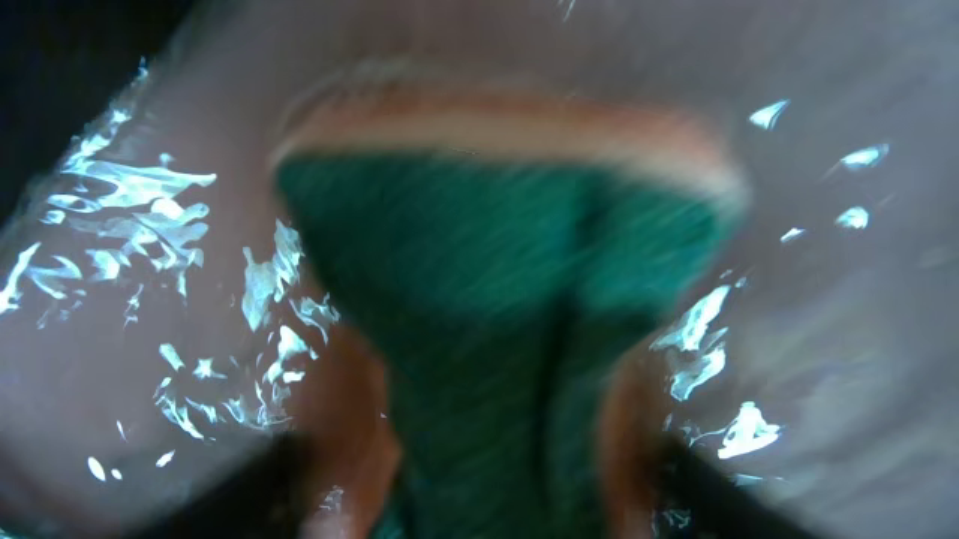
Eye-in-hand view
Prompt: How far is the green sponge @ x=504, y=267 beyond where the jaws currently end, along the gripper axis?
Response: 0.5 centimeters

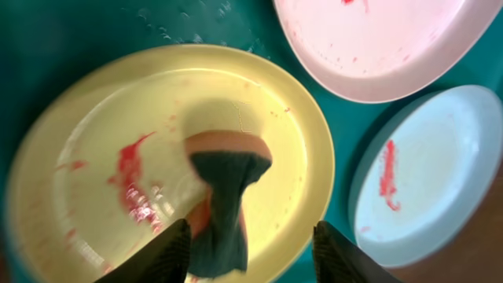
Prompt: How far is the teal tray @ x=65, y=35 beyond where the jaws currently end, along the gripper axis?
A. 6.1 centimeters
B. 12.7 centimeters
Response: A

